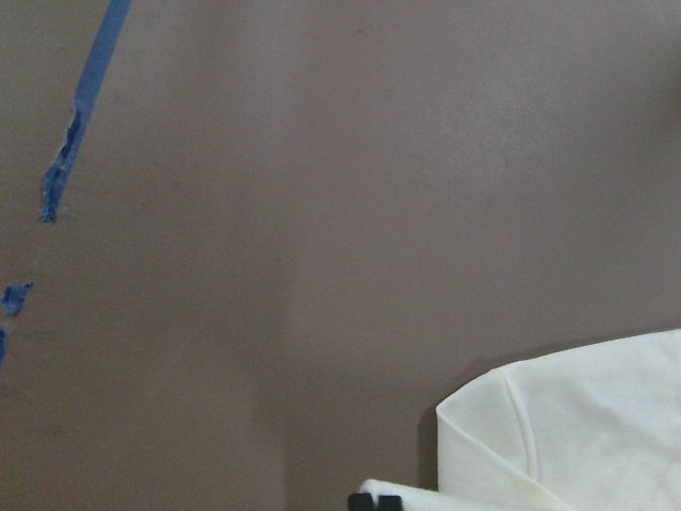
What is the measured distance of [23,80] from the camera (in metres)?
0.232

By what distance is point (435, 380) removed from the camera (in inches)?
9.32

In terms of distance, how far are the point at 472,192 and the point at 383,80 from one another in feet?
0.253

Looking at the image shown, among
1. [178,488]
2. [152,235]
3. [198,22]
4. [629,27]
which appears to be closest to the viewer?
[178,488]

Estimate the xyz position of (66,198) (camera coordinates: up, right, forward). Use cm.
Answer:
(2.7, -12.4, 22.4)

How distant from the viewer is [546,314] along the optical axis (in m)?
0.255

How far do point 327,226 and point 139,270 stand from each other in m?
0.089

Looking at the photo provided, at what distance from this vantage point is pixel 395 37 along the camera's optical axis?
0.275 meters

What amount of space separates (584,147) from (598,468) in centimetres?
17.2

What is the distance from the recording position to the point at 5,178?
22.1 centimetres

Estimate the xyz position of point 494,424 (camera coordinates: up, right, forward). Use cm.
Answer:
(-7.8, 7.3, 23.4)

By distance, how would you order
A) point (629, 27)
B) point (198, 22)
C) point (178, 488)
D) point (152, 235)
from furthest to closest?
point (629, 27)
point (198, 22)
point (152, 235)
point (178, 488)

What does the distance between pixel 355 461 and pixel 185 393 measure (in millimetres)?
81

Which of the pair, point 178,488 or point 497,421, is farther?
point 497,421

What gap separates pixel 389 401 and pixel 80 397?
13.4cm

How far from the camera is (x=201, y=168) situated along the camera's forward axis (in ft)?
0.781

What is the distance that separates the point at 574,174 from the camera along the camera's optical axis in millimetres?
277

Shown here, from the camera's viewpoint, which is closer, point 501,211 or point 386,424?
point 386,424

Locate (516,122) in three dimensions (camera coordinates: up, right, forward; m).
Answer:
(0.076, 0.098, 0.278)

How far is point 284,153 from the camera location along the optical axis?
0.812 feet

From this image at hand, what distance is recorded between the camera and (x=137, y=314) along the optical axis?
0.716 ft

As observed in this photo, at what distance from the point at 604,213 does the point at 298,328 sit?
0.598 feet

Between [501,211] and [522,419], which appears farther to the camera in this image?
[501,211]
